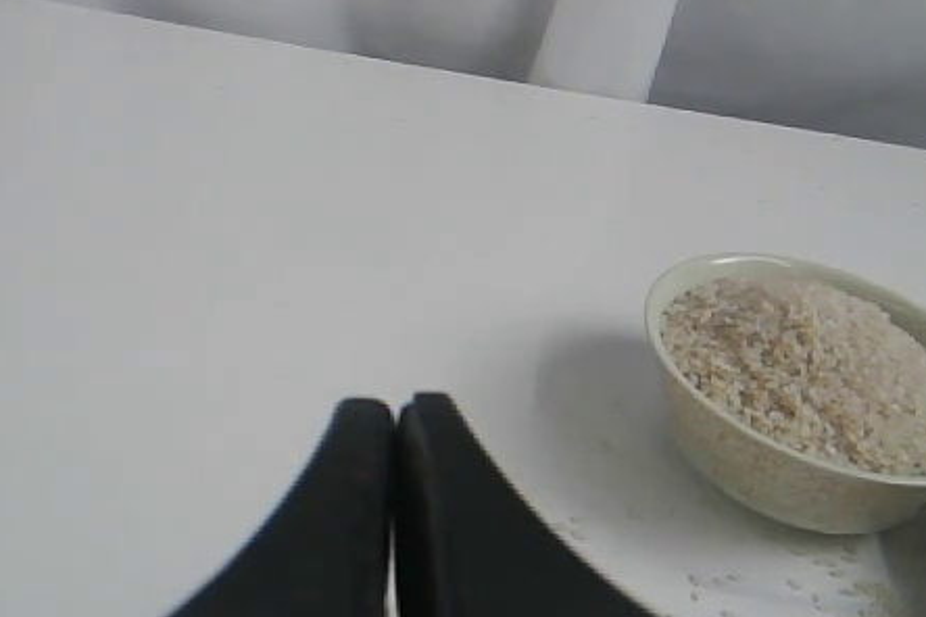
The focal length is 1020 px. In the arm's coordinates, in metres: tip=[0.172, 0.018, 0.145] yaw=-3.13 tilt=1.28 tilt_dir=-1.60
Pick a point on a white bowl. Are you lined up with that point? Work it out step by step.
White bowl: at (766, 484)
Going straight down, the gripper lands: below the image
Gap right in the image: about 0.148 m
Gap up in the image: about 0.147 m
Image right, in the arm's axes = (cos(yaw), sin(yaw)) = (cos(-3.13), sin(-3.13)) = (-1.000, -0.012)
Image up, in the arm's axes = (-sin(yaw), cos(yaw)) = (0.012, -1.000)
Move = gap right * image right + gap up * image up = 0.148 * (-1.000, -0.012) + 0.147 * (0.012, -1.000) = (-0.146, -0.149) m
Target = tip + move = (0.172, 0.018) + (-0.146, -0.149) = (0.026, -0.131) m
Distance to move = sqrt((-0.146)^2 + (-0.149)^2) = 0.209 m
Lined up (within 0.02 m)? 0.209 >= 0.02, so no
